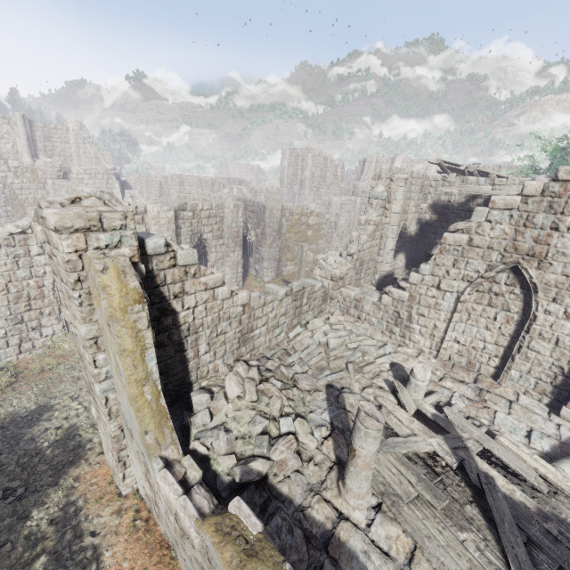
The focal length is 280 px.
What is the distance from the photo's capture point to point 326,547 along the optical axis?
5.26 m

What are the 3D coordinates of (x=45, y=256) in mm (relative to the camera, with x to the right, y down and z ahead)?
(-10351, -1253, 12336)

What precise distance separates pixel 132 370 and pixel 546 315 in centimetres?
1135

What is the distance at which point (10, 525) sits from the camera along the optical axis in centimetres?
677

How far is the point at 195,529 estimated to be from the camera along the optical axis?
4.72 m

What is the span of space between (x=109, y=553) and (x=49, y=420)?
17.6 feet

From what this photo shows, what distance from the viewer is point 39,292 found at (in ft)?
41.1

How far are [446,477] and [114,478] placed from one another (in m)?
8.49

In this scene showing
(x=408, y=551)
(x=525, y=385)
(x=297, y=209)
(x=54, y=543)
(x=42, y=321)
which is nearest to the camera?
(x=408, y=551)

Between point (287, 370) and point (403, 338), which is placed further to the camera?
point (403, 338)

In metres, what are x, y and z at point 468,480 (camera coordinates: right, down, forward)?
(4.15, 4.42, 6.44)

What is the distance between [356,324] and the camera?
11891 millimetres

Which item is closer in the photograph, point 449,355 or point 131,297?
point 131,297

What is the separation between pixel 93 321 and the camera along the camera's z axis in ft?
18.9

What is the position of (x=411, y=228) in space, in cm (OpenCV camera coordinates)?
(842, -378, 1903)

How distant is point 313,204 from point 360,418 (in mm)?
20934

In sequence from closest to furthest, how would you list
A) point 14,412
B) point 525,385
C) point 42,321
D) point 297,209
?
point 525,385, point 14,412, point 42,321, point 297,209

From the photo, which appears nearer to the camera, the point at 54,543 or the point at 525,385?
the point at 54,543

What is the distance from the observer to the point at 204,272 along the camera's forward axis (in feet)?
25.5

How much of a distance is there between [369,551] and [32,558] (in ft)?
23.5

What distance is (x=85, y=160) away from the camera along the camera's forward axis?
33250 millimetres

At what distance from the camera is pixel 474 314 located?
10.1 meters

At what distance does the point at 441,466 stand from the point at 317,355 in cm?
456
